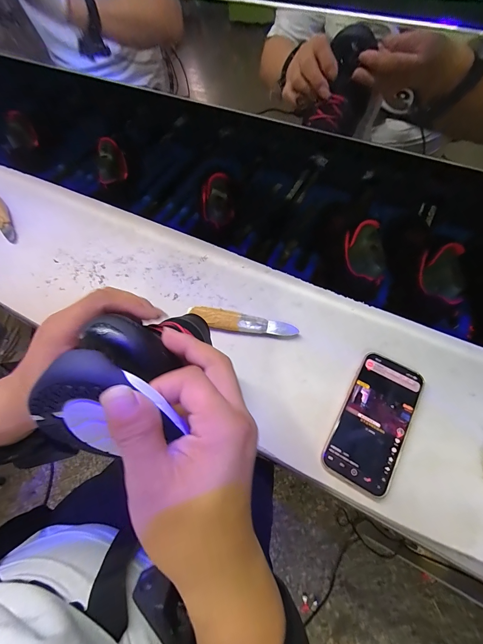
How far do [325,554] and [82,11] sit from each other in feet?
5.385

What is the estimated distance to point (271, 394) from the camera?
40.3cm

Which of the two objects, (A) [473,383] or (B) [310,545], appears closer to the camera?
(A) [473,383]

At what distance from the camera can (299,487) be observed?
102.1 centimetres

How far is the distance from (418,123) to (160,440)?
701 millimetres

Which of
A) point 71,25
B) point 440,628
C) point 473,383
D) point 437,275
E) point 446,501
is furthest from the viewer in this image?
point 440,628

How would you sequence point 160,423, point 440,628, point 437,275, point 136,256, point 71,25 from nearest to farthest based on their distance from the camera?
point 160,423 → point 437,275 → point 136,256 → point 71,25 → point 440,628

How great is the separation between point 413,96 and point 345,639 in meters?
1.396

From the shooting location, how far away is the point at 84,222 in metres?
0.593

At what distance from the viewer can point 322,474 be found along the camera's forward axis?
350mm

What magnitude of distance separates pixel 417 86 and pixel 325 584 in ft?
4.294

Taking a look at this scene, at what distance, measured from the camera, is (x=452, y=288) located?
1.459 feet

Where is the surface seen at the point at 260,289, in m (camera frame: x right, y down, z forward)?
(0.032, -0.055, 0.485)

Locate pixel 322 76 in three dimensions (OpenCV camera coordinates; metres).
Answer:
(0.129, -0.389, 0.459)

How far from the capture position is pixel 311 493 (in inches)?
39.93

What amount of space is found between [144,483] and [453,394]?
41.2cm

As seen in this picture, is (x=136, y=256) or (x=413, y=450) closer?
(x=413, y=450)

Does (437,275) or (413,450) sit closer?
(413,450)

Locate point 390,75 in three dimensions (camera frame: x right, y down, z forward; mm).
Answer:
(218, -360, 423)

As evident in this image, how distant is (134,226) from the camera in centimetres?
57.5

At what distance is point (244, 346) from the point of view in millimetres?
434

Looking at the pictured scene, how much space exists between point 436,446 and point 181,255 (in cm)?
47.8

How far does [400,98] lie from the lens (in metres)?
0.477
